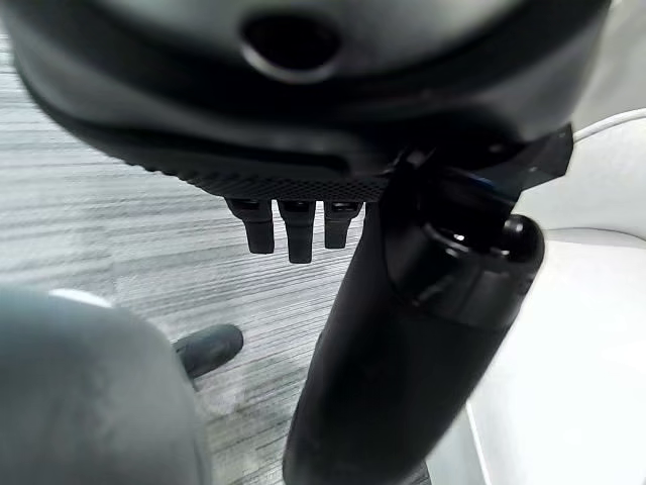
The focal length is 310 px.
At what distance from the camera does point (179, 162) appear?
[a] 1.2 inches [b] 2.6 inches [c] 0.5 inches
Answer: b
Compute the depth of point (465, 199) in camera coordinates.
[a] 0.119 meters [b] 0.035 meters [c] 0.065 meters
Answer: c
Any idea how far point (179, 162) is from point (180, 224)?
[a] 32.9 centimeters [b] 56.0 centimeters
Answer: b
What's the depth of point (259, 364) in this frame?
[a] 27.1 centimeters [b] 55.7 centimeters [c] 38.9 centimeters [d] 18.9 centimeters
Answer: b
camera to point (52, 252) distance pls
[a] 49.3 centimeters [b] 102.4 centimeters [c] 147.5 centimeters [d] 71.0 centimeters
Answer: a
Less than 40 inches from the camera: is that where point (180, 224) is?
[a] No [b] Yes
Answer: b
